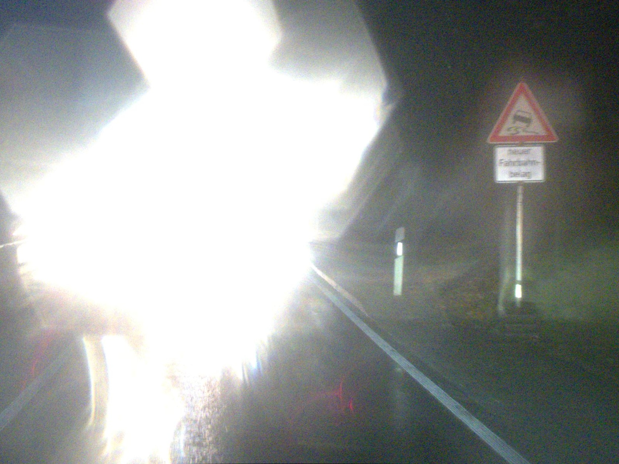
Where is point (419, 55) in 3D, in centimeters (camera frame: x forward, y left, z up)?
(3250, -268, 429)

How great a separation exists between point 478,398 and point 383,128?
3916cm

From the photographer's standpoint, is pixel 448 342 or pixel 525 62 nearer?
pixel 448 342

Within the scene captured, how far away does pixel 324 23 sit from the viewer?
53302 millimetres

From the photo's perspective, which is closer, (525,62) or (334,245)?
(525,62)

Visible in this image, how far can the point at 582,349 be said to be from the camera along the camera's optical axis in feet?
48.2

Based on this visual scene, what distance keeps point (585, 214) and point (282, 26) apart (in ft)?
107

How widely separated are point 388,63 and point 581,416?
38867 millimetres

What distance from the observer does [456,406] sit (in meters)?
10.6

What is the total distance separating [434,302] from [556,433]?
381 inches

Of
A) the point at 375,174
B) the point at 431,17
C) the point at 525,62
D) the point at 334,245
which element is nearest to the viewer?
the point at 525,62

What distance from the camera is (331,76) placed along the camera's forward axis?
163ft

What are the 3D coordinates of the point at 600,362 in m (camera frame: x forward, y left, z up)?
(13.61, -2.97, -1.32)

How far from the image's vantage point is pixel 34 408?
10.5m

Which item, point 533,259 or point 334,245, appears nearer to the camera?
point 533,259

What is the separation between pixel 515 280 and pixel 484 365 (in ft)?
17.1

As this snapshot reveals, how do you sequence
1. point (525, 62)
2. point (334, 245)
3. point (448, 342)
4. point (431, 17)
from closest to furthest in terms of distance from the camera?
point (448, 342)
point (525, 62)
point (431, 17)
point (334, 245)

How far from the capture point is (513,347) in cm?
1507

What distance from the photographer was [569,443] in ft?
29.0

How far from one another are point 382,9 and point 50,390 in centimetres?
3876

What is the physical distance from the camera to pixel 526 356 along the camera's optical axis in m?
13.8

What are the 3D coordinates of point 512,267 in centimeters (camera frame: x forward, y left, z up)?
(1923, -294, -51)

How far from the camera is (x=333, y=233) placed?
49793mm
